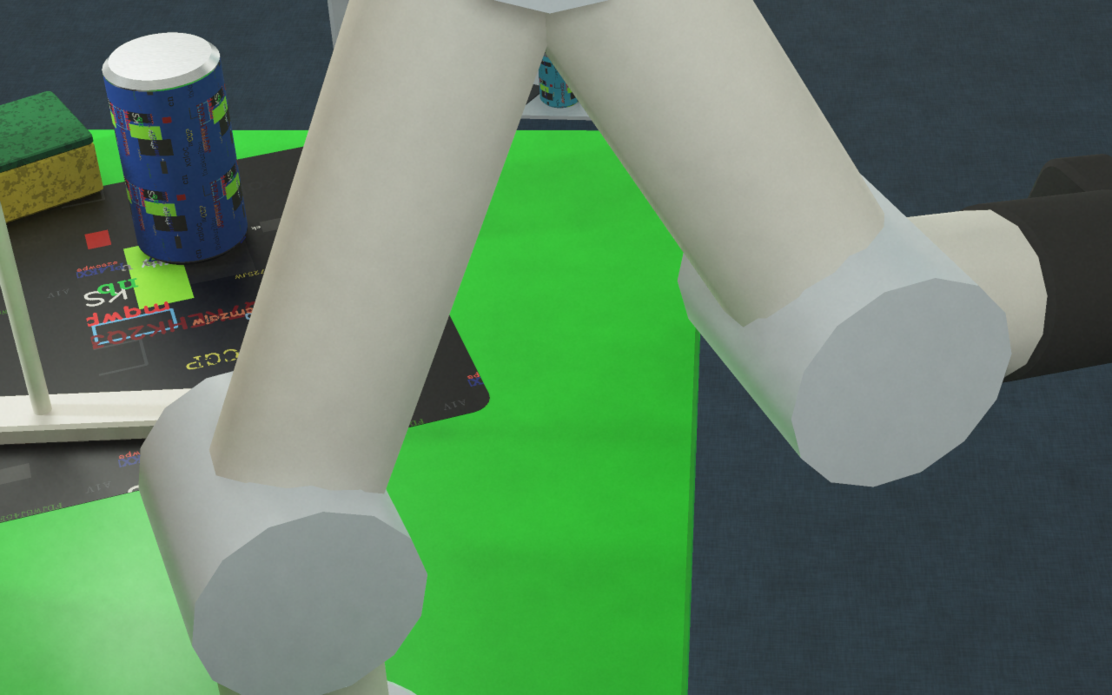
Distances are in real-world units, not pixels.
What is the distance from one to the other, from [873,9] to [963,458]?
121.3 cm

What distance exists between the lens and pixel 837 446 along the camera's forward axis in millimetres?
643

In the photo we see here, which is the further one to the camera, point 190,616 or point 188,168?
point 188,168

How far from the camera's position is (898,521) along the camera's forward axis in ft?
7.259

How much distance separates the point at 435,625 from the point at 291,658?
0.213 meters

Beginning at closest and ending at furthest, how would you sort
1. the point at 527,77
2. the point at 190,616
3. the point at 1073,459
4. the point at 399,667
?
the point at 527,77 → the point at 190,616 → the point at 399,667 → the point at 1073,459

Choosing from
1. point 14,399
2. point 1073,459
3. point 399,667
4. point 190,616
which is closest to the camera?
point 190,616

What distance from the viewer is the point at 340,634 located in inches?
26.20

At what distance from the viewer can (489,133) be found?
0.596 meters

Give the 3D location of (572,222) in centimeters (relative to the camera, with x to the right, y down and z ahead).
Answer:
(1.0, -7.5, 114.6)

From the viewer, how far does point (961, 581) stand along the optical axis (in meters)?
2.127

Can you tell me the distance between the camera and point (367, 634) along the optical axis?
0.670 m

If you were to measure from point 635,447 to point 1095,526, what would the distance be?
1359 mm

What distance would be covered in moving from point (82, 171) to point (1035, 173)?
192.6cm

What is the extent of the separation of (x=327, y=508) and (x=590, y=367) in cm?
40.6

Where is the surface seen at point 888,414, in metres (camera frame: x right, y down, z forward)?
(0.112, 0.023, 0.644)

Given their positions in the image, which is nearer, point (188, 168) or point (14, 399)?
point (14, 399)

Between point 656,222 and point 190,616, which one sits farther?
point 656,222

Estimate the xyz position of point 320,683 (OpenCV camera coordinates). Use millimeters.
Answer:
(-83, 118, 674)

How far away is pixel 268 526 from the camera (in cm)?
62.8

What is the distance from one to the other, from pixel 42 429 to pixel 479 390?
22.7 cm

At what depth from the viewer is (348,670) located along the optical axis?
2.218 feet

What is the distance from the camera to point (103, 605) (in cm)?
89.3
